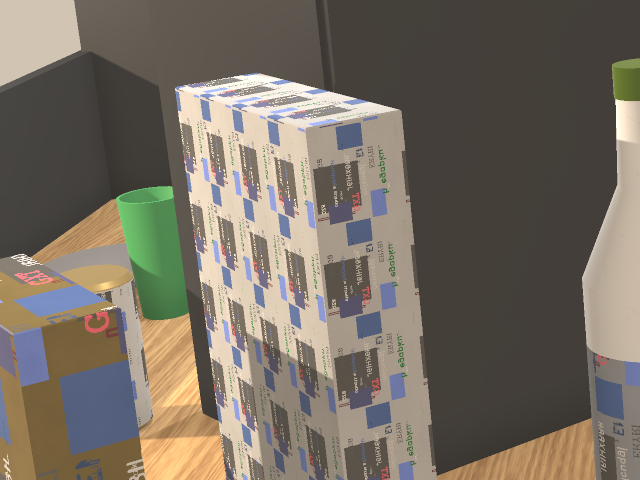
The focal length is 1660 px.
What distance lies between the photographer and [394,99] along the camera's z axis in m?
1.063

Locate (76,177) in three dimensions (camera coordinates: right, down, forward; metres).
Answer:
(-0.288, -0.074, 1.970)

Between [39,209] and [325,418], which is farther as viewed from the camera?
[39,209]

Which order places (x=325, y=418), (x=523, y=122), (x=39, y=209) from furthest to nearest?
(x=39, y=209), (x=523, y=122), (x=325, y=418)

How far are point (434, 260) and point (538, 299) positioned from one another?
0.098 metres

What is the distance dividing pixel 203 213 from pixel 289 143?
0.165 metres

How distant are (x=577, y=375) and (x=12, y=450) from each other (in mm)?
443

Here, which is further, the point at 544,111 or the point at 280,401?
the point at 544,111

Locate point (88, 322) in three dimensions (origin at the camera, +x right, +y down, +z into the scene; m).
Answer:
(-0.124, 0.044, 0.890)

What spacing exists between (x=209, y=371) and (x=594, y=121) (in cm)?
34.9

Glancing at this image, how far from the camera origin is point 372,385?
2.941 feet

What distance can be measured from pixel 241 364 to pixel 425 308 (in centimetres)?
14.9

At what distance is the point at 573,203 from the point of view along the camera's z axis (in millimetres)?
1160

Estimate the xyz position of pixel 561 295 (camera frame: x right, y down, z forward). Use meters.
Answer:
(0.169, 0.039, 1.168)

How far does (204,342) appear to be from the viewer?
126.7 cm

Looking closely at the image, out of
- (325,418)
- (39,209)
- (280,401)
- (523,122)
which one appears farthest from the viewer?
(39,209)

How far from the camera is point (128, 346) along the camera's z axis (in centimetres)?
125.5

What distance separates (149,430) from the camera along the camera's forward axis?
4.182 feet

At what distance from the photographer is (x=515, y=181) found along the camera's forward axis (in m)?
1.128

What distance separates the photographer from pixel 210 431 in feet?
4.129

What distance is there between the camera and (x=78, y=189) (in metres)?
1.974

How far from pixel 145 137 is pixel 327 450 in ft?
3.853

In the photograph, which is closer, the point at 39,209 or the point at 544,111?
the point at 544,111
